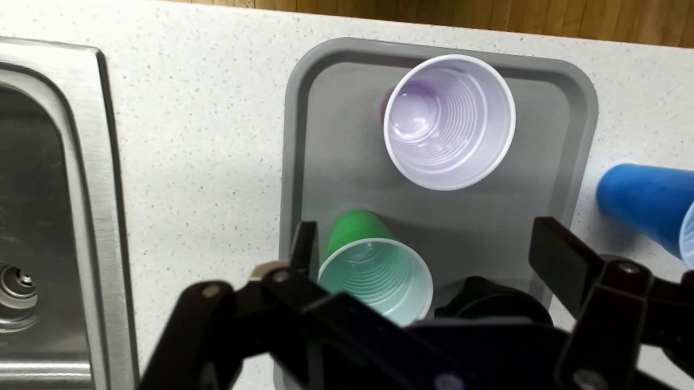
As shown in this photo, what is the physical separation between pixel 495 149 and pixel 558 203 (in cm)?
18.1

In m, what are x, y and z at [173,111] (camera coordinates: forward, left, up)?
(0.366, 0.164, 0.073)

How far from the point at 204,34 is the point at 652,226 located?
43.4 cm

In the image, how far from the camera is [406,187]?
1.335 ft

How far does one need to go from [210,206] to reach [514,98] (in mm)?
321

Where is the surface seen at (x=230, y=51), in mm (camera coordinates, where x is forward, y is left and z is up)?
(357, 109, 125)

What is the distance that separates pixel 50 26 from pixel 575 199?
0.518 meters

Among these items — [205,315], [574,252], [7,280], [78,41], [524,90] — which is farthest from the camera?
[7,280]

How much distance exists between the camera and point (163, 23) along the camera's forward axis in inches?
13.59

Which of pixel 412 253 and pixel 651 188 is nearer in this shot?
pixel 412 253

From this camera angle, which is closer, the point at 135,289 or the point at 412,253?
the point at 412,253

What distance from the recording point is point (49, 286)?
0.539m

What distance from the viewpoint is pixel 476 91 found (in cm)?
30.1

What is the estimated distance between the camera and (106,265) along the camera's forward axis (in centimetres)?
39.7

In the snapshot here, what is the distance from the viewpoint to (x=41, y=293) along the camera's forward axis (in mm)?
544

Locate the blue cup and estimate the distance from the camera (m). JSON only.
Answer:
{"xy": [644, 203], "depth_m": 0.362}

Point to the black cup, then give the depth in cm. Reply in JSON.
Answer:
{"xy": [488, 298], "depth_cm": 38.5}

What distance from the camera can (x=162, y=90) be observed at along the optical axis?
360mm

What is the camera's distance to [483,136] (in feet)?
1.002
